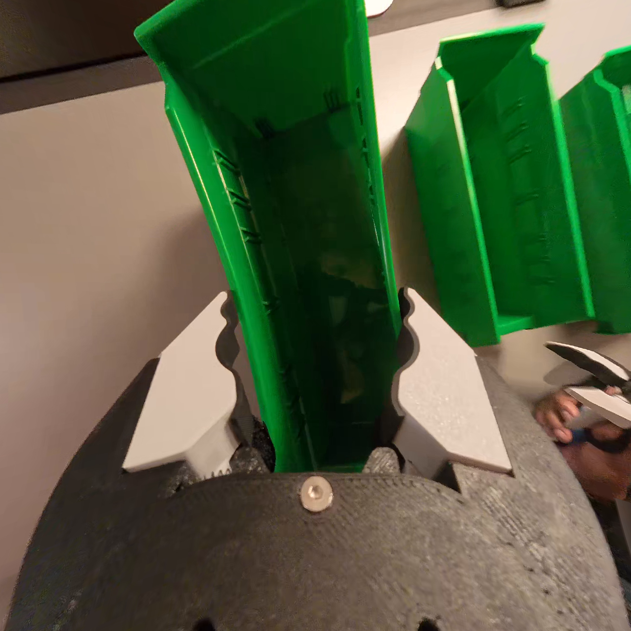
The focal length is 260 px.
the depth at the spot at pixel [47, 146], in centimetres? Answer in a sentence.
The spot at pixel [47, 146] has a depth from the camera of 28.7 cm.
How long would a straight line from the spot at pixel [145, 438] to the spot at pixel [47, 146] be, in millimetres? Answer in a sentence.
As the crow flies, the spot at pixel [145, 438] to the spot at pixel [47, 146] is 397 mm.
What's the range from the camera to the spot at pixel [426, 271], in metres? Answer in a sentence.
The distance from the camera to the spot at pixel [426, 271] is 0.348 m.
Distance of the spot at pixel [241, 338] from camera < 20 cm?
no
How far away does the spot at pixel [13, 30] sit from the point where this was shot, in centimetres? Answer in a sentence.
The camera sees the spot at pixel [13, 30] at a depth of 27.8 cm.
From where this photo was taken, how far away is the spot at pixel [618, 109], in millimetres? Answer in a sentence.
The spot at pixel [618, 109] appears at a camera distance of 256 mm.
